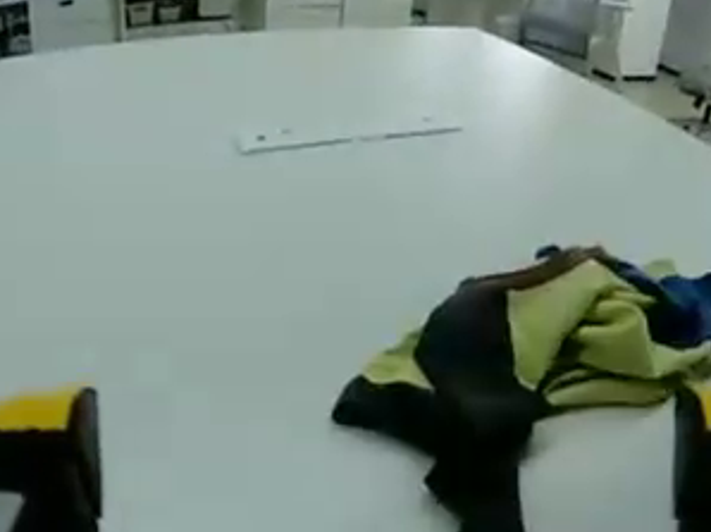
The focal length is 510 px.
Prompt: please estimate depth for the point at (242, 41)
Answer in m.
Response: 0.98 meters

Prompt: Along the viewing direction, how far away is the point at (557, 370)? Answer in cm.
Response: 30 centimeters

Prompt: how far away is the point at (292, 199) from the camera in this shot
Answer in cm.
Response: 49 centimeters

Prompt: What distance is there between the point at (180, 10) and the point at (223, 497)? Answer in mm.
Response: 4747 millimeters

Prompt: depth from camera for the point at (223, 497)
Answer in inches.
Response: 10 inches

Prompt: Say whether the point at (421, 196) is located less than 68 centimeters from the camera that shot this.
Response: yes

